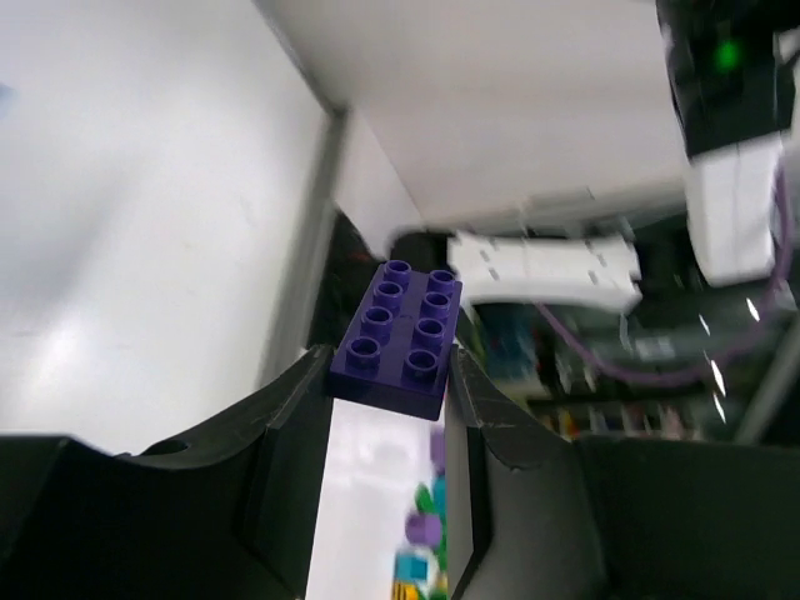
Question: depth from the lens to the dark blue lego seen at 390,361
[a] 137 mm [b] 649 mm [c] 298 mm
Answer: [a]

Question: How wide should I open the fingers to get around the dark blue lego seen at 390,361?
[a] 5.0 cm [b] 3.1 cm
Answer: [b]

